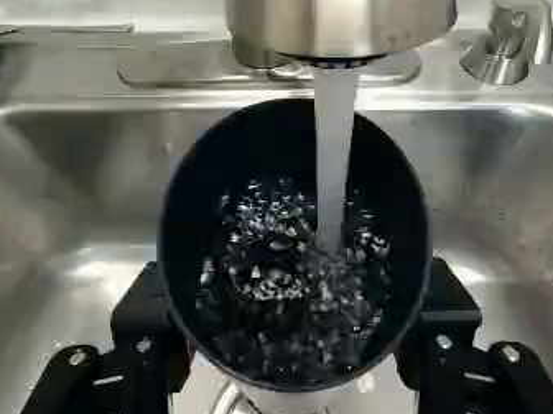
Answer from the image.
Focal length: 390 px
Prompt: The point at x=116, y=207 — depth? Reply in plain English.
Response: Estimated at 42.2cm.

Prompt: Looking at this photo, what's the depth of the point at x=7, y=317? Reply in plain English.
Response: It's roughly 39.5cm from the lens.

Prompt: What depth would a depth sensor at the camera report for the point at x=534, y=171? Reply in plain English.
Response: 32.0cm from the camera.

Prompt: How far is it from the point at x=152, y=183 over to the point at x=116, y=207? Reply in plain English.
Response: I'd say 6.1cm.

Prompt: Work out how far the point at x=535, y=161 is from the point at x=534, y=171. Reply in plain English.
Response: About 1.0cm, straight-line.

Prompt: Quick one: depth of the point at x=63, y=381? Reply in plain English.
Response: Its depth is about 11.8cm.

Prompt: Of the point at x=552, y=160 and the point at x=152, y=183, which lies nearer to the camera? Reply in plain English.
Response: the point at x=552, y=160

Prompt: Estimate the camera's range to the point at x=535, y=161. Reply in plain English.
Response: Around 31.5cm.

